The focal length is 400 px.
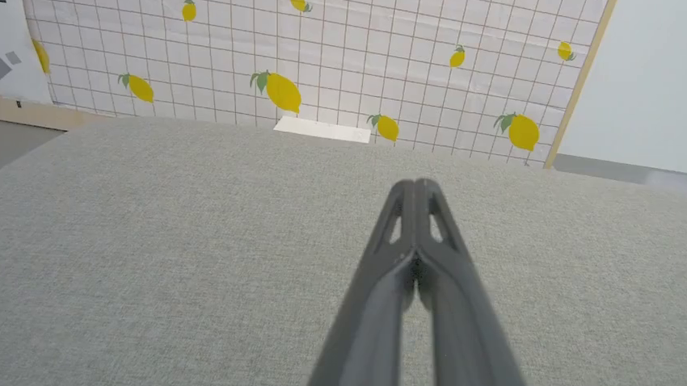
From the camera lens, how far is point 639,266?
29.9 cm

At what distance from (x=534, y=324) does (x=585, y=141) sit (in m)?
1.019

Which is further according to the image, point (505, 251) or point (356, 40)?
point (356, 40)

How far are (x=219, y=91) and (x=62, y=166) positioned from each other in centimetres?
63.2

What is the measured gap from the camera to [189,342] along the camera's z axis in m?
0.234

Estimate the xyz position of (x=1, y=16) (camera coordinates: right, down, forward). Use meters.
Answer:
(-0.771, -0.399, 0.934)

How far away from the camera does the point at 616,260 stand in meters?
0.304

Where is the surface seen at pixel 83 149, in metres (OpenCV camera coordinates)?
(-0.250, -0.043, 0.411)

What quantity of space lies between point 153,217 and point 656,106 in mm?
1226

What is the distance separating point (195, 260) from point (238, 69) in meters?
0.743

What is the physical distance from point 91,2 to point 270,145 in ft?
2.464

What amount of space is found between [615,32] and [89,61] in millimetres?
1282

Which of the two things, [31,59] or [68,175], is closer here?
[68,175]

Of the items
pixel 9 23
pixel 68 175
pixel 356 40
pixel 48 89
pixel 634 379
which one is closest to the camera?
pixel 634 379

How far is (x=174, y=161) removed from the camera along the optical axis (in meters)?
0.388

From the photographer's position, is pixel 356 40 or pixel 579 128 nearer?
pixel 356 40

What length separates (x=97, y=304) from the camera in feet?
0.827

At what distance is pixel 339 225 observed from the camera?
1.039ft

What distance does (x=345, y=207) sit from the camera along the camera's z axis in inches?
13.27

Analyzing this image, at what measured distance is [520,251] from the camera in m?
0.306

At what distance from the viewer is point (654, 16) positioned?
2.739 feet

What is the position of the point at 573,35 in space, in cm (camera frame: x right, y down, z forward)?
(49.6, -34.3, 76.6)

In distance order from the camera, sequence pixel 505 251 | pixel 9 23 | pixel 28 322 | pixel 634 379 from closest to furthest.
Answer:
pixel 634 379 → pixel 28 322 → pixel 505 251 → pixel 9 23
